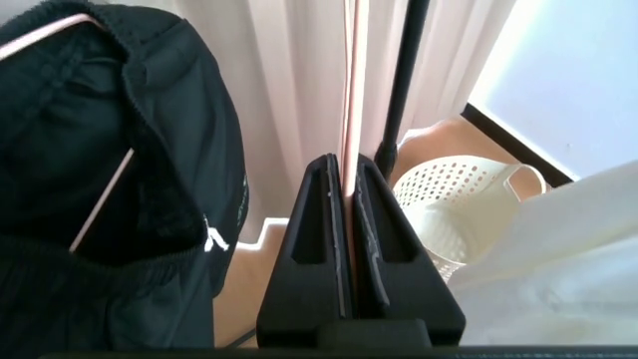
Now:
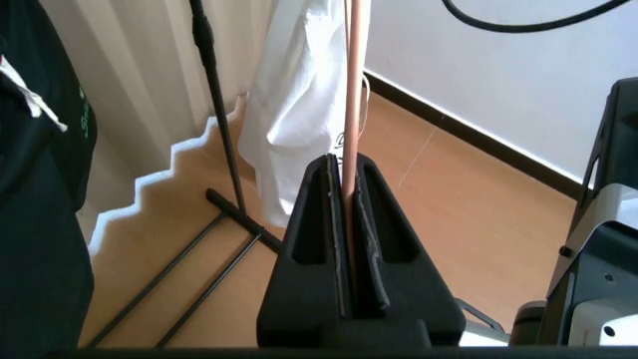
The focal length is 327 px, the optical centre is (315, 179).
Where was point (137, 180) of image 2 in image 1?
[266, 220]
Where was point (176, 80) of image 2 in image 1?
[325, 139]
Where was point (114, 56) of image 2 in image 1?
[277, 121]
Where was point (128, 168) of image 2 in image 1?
[261, 206]
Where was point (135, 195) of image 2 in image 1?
[260, 235]
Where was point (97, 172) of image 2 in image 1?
hidden
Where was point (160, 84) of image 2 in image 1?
[309, 141]
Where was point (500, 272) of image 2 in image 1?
out of view
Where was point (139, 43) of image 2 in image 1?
[301, 106]
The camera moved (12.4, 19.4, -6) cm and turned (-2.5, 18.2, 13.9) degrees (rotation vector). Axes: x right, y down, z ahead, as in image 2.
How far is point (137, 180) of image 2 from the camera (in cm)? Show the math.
In image 1: (266, 220)
Lens distortion: small
With the camera's turn undone = (266, 220) rotated by (2.5, -18.2, -13.9) degrees = (163, 234)
Disparity in y = 234 - 180 = 54 px
Pixels from centre = 234 - 179 = 55 px
Depth = (focal length * move down - pixels from centre * move ahead) / disparity = (327 * 19.4 - 55 * (-6)) / 54 = (6343.8 - (-330)) / 54 = 6673.8 / 54 = 123.6 cm
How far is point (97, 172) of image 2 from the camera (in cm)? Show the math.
In image 1: hidden, so can't triangulate
Estimated depth ≈ 98.1 cm
